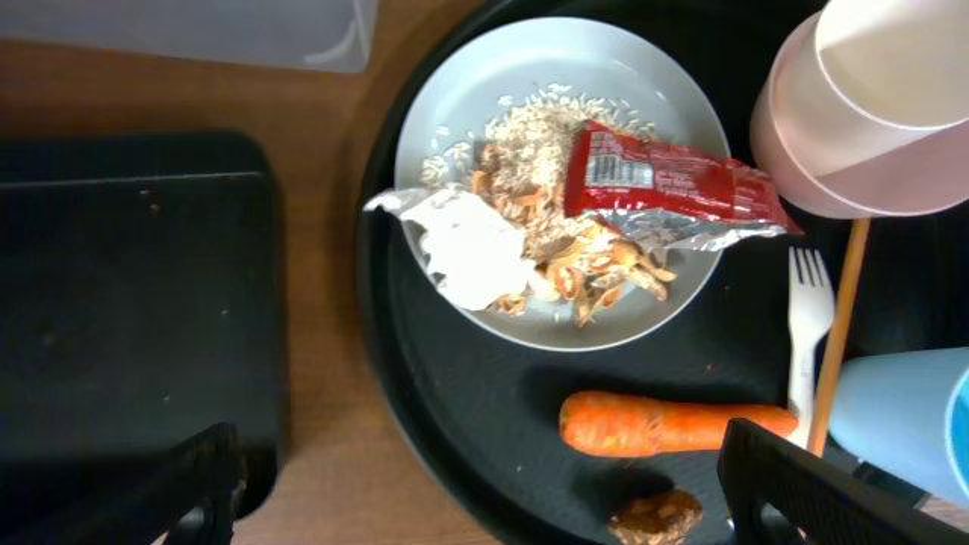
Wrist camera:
Centering the tool tip on the plate near column 547, row 53 calls for a sideways translation of 36 millimeters right.
Ignoring sideways offset, the plate near column 547, row 53 is ahead of the fingertips along the gripper's pointing direction by 241 millimeters.
The end-effector-frame vertical offset from the gripper line to the plate near column 547, row 53 comes out to 62 millimeters up.
